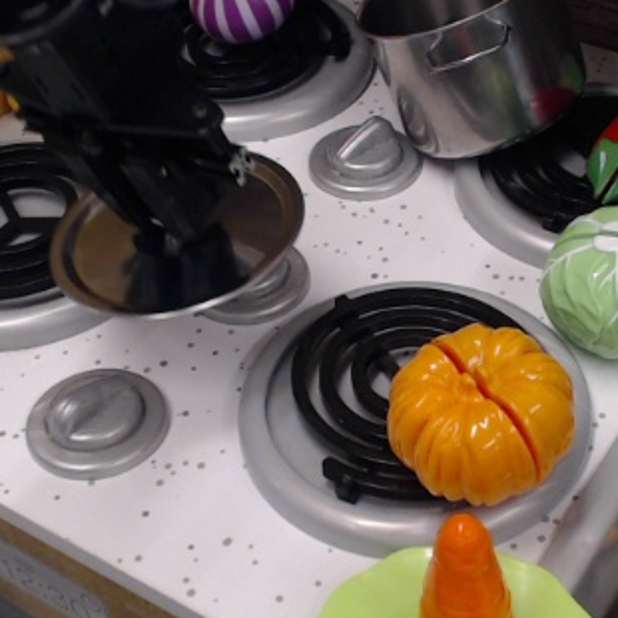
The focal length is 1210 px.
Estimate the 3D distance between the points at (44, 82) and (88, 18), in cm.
3.0
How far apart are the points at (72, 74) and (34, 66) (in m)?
0.017
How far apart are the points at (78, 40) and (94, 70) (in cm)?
1.2
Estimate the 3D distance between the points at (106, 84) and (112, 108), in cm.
0.8
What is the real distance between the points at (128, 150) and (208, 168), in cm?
3.7
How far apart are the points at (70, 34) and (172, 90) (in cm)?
3.8
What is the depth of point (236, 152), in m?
0.399
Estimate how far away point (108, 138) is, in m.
0.423
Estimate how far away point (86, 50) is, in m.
0.379
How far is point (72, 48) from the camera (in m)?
0.374
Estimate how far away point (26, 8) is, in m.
0.364
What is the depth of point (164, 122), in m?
0.389
